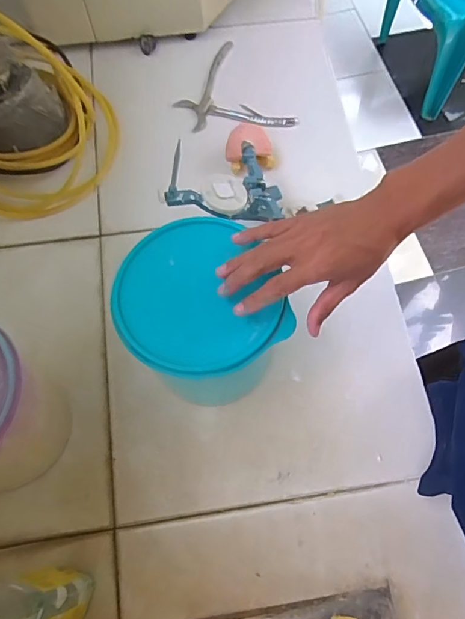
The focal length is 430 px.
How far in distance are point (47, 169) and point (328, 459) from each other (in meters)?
0.562

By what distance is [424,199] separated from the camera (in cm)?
38.9

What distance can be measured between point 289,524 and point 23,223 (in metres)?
0.541

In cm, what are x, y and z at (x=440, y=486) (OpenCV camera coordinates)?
(22.5, 19.3, 42.7)

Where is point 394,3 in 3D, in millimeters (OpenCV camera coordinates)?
(641, -1149, 1872)

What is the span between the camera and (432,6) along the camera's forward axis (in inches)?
64.25

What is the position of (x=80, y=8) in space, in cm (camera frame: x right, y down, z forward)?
(-22.4, -44.1, 76.3)

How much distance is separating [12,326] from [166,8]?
0.557m

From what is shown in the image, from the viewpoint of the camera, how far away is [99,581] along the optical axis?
0.439 metres

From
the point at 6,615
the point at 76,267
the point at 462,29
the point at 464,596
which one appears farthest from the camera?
the point at 462,29

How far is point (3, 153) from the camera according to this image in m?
0.679

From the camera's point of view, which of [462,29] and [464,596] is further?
[462,29]

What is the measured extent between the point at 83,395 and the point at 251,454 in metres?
0.218

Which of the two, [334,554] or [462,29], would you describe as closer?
[334,554]

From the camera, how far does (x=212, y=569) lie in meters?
0.437

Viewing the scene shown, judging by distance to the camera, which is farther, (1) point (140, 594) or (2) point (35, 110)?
(2) point (35, 110)

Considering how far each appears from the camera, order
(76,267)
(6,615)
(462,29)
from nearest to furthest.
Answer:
(6,615)
(76,267)
(462,29)

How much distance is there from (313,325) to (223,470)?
8.27 inches

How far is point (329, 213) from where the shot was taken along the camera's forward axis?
40.7 cm

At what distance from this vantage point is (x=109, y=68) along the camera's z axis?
79.1 cm

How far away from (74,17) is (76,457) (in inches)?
26.41

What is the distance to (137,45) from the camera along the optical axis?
0.810m

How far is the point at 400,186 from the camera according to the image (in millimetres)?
405
